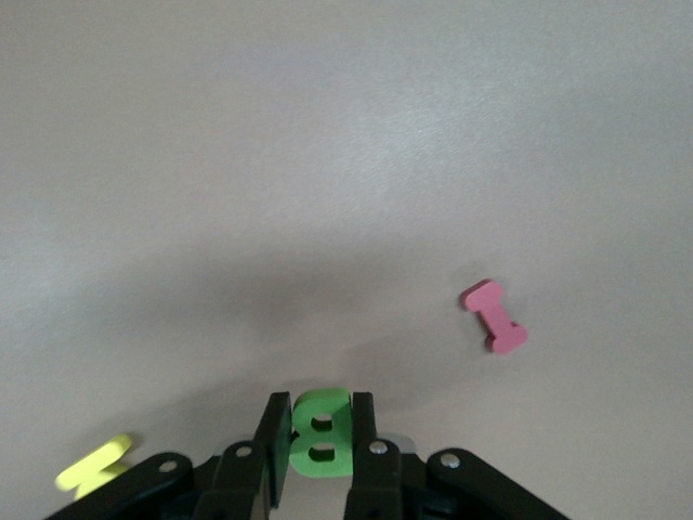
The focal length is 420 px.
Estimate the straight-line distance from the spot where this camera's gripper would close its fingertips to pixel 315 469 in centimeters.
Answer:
2.0

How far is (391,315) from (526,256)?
0.065 metres

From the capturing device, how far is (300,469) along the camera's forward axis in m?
0.157

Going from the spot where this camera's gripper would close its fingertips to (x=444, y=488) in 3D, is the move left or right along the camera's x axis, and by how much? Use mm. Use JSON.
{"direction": "right", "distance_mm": 34}

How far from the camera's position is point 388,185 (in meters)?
0.180

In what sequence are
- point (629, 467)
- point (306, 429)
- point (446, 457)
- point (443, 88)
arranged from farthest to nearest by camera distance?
point (629, 467) → point (443, 88) → point (306, 429) → point (446, 457)

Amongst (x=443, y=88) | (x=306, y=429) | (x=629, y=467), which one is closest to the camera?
(x=306, y=429)

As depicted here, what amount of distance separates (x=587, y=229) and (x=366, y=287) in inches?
3.97

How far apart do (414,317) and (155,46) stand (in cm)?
15.9

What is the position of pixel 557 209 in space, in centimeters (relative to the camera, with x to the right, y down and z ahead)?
(9.1, -2.3, 18.3)

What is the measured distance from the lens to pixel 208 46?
0.173 meters

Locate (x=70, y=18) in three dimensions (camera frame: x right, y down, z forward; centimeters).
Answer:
(-11.4, -10.0, 17.1)

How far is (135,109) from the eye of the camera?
17.5 cm

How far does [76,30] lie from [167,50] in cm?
3.8

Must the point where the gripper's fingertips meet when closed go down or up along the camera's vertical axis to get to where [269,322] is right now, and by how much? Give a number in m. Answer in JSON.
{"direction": "up", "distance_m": 0.033}

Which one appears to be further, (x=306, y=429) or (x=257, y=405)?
(x=257, y=405)

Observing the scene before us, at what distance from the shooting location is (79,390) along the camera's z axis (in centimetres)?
18.9

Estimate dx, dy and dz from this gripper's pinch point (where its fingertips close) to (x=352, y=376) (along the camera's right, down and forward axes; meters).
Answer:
(0.012, -0.008, 0.026)

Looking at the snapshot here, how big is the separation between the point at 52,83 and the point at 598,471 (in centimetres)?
29.9

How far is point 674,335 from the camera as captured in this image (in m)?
0.190

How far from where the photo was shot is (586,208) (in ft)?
0.599

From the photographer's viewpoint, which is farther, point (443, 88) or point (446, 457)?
point (443, 88)

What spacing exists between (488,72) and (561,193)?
61 millimetres

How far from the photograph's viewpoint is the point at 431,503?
0.104m

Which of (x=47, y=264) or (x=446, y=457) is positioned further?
(x=47, y=264)

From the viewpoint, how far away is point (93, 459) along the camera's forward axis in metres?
0.184

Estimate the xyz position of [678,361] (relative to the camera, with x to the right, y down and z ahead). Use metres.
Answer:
(0.152, 0.046, 0.191)
